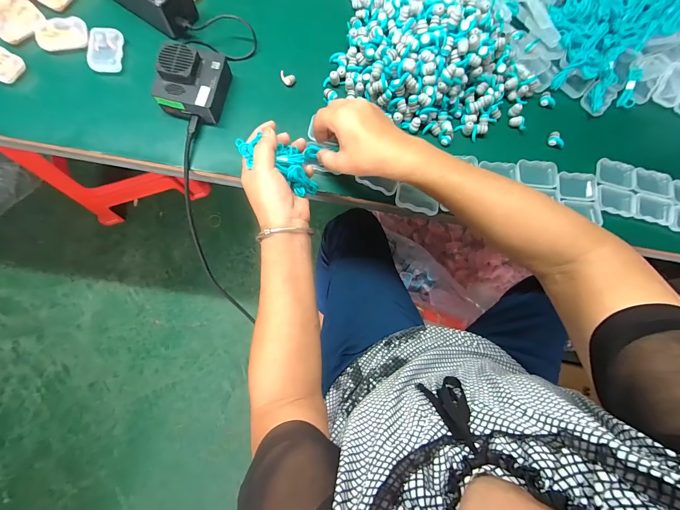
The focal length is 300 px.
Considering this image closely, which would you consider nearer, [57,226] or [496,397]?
[496,397]

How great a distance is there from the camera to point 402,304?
545 mm

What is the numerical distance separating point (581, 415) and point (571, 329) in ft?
0.267

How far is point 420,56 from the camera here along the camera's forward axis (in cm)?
37.9

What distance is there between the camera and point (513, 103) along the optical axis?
1.443 ft

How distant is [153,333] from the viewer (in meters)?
1.023

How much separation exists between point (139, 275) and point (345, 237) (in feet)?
2.718

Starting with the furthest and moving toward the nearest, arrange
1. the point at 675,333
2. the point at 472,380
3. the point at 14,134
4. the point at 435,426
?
the point at 14,134 > the point at 472,380 > the point at 435,426 > the point at 675,333

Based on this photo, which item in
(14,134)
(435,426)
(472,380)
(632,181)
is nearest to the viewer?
(435,426)

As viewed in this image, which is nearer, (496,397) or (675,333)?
(675,333)

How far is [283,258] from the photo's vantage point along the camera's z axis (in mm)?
314

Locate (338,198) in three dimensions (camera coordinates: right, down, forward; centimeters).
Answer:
(-0.2, -7.3, 39.0)

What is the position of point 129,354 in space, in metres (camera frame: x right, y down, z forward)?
(-0.698, 0.328, 1.000)

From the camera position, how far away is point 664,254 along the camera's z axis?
438 mm

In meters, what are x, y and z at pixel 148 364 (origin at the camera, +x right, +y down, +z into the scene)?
(-0.629, 0.360, 0.993)

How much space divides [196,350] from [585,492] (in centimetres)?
107.2

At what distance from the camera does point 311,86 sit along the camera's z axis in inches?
16.20

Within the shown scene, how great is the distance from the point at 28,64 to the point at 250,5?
29.6cm

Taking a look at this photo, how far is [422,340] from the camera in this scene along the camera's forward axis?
452 millimetres

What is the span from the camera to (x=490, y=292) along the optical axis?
1.043m

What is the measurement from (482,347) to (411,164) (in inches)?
11.78

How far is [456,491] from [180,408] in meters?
1.054

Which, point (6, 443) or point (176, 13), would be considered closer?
point (176, 13)
